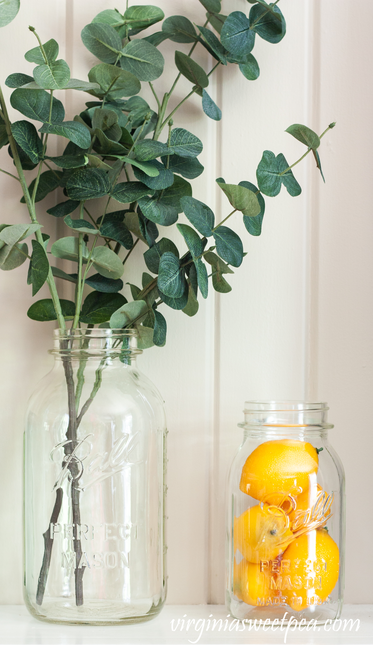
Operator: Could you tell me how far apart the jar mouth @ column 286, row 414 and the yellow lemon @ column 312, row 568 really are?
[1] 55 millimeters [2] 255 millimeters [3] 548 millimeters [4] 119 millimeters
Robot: 4
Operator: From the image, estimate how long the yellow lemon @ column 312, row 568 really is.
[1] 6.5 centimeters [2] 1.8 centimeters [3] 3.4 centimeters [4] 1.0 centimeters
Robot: 1
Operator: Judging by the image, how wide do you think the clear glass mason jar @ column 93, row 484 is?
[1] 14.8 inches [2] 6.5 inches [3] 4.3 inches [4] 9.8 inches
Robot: 3
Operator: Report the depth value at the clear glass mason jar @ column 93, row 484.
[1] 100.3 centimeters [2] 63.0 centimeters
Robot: 2
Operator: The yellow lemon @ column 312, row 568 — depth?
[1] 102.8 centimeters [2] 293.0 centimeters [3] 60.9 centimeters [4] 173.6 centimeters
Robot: 3
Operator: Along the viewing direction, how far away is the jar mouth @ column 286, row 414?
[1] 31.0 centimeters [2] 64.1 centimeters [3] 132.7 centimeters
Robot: 2
